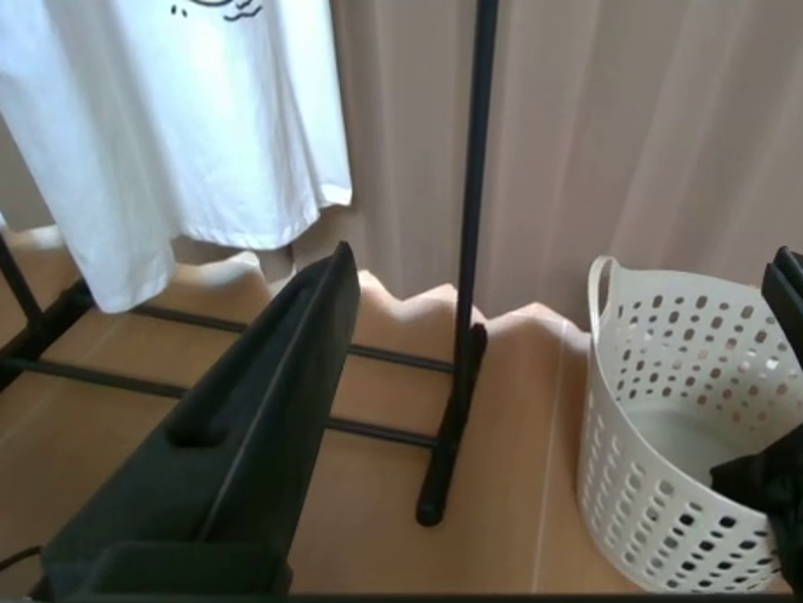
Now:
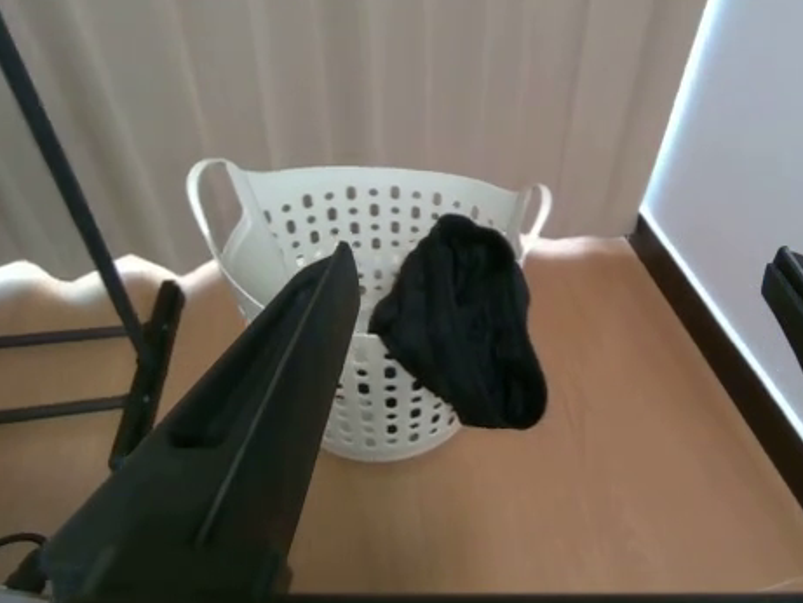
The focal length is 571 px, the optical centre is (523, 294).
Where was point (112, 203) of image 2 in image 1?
[457, 243]
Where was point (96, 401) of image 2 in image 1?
[409, 434]
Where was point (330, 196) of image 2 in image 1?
[679, 300]
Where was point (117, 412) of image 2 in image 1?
[424, 451]
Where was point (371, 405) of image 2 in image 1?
[704, 559]
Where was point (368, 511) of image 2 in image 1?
out of view
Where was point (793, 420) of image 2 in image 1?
out of view
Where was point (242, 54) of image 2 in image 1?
[633, 144]
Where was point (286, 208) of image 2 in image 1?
[637, 305]
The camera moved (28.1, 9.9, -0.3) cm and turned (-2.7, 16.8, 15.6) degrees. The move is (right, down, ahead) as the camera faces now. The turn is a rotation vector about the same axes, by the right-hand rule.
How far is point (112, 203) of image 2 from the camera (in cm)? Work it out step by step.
In image 1: (457, 243)
Lens distortion: too large to triangulate
Depth ≈ 102.0 cm
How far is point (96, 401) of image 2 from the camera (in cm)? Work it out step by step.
In image 1: (409, 434)
Lens distortion: too large to triangulate
Depth ≈ 88.5 cm
